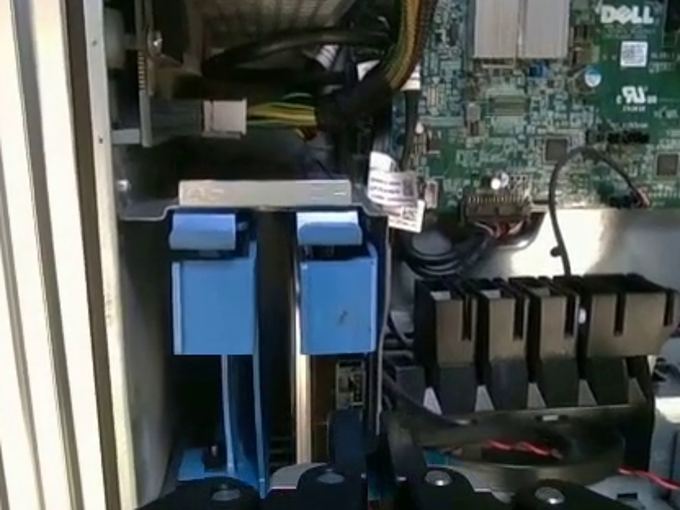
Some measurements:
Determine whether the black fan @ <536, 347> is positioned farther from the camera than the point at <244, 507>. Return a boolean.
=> True
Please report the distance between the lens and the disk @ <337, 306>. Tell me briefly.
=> Roughly 6.9 inches from the viewpoint.
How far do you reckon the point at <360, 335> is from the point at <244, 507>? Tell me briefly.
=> Estimated: 3.2 inches.
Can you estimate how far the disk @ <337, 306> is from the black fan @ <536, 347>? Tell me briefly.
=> 4.5 inches or so.
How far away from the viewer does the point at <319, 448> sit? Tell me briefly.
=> Roughly 7.5 inches from the viewpoint.
